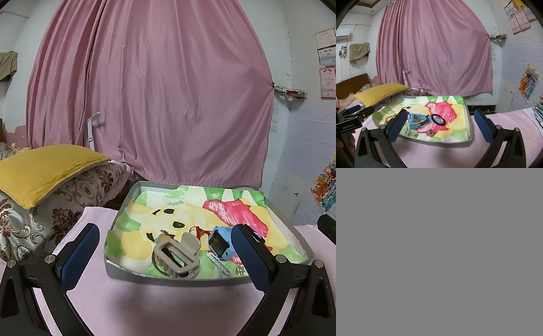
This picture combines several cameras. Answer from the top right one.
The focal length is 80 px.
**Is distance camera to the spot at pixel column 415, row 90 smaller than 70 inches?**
yep

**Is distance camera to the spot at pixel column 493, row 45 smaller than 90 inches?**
yep

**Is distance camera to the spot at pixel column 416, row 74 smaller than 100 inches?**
yep

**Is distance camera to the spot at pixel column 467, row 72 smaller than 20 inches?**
nope

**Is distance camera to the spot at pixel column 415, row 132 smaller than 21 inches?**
yep

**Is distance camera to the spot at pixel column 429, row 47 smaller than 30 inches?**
nope

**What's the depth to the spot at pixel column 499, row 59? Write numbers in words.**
forty inches

